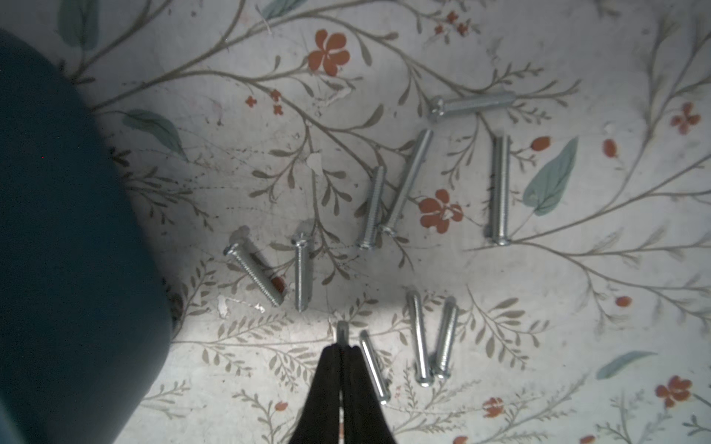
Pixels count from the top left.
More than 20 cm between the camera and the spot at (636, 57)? No
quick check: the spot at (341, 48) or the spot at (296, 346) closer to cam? The spot at (341, 48) is closest.
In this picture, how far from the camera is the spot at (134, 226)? Around 10.0 cm.
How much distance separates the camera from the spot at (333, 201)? Depth: 10.9 cm.
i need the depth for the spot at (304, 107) I'd estimate 10.1 cm.
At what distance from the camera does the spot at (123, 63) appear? Looks like 9.6 cm.
